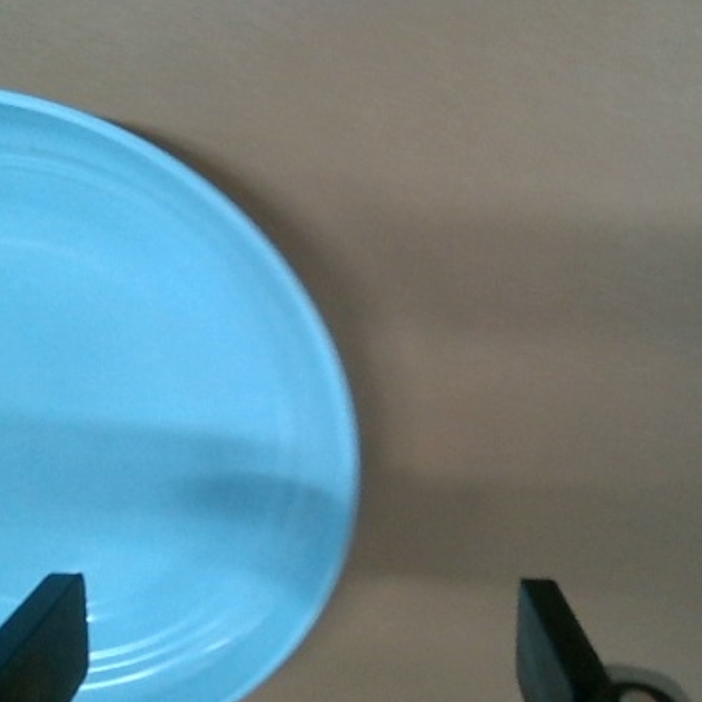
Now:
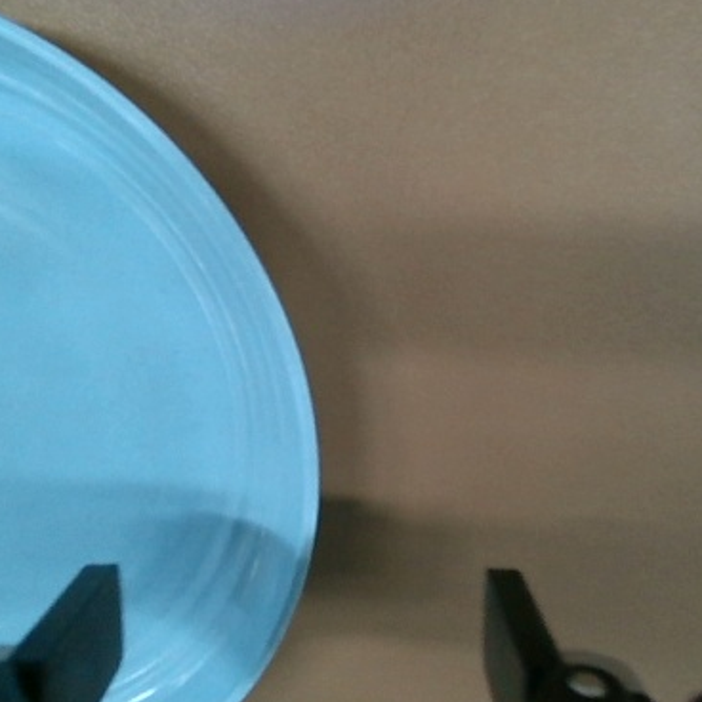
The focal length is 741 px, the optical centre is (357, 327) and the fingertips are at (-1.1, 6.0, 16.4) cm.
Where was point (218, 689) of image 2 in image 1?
[280, 627]
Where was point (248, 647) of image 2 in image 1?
[306, 591]
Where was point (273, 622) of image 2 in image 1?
[326, 569]
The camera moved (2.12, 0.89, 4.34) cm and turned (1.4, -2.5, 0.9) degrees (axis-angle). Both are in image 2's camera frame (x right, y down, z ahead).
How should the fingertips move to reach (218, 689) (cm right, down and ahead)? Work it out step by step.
In image 1: (280, 627)
Lens distortion: small
Corrected for the turn = (280, 627) rotated by (-1.4, 2.5, -0.9) degrees = (317, 648)
Parallax in x = 317 - 218 = 99 px
Pixels from centre = 317 - 357 = -40 px
Depth = (focal length * move right - pixels from centre * move ahead) / parallax = (741 * 2.12 - (-40) * 4.34) / 99 = (1570.92 - (-173.6)) / 99 = 1744.52 / 99 = 17.6 cm
Right of the camera = (x - centre x) * depth / focal length = (218 - 357) * 17.6 / 741 = -3.3 cm
Down from the camera = (y - centre y) * depth / focal length = (689 - 327) * 17.6 / 741 = 8.6 cm
From the fingertips = (right, down, depth) - fingertips = (-3.3, 8.6, 17.6) - (-1.1, 6.0, 16.4) = (-2.2, 2.6, 1.2) cm
Would the fingertips close on that exact spot? no
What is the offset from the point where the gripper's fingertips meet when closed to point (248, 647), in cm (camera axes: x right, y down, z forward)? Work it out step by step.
In image 1: (306, 591)
Lens distortion: small
Corrected for the turn = (306, 591) rotated by (-1.4, 2.5, -0.9) degrees = (342, 612)
Parallax in x = 342 - 248 = 94 px
Pixels from centre = 342 - 357 = -15 px
Depth = (focal length * move right - pixels from centre * move ahead) / parallax = (741 * 2.12 - (-15) * 4.34) / 94 = (1570.92 - (-65.1)) / 94 = 1636.02 / 94 = 17.4 cm
Right of the camera = (x - centre x) * depth / focal length = (248 - 357) * 17.4 / 741 = -2.6 cm
Down from the camera = (y - centre y) * depth / focal length = (647 - 327) * 17.4 / 741 = 7.5 cm
From the fingertips = (right, down, depth) - fingertips = (-2.6, 7.5, 17.4) - (-1.1, 6.0, 16.4) = (-1.5, 1.5, 1.0) cm
Would the fingertips close on that exact spot? maybe
